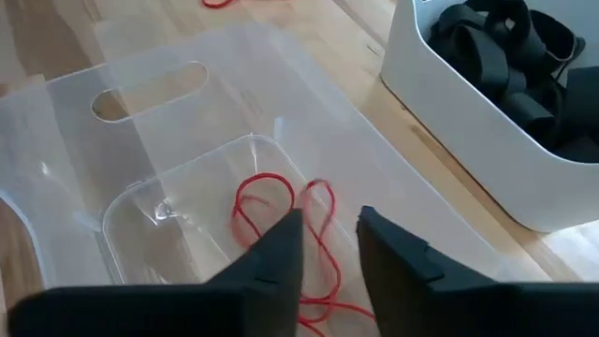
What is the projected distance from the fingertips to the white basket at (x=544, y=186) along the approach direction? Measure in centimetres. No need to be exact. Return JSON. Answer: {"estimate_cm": 6}
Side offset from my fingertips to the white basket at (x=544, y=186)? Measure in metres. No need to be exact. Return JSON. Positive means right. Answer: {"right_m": 0.12}
